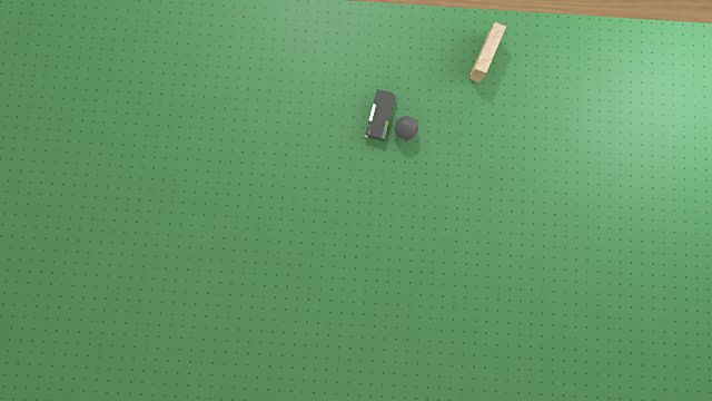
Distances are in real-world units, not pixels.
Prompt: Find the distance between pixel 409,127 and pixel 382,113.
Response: 5.6 centimeters

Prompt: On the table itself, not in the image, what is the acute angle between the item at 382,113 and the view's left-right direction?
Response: 75°

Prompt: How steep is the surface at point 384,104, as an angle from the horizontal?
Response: 0°

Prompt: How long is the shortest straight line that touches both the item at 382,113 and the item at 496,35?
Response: 12.7 centimeters

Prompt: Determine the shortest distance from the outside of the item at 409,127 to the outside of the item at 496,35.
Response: 12.1 centimeters

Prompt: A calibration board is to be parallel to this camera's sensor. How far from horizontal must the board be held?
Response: 7°

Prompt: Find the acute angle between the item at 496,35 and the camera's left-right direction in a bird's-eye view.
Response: 66°

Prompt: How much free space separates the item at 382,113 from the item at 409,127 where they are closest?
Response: 1.0 centimeters

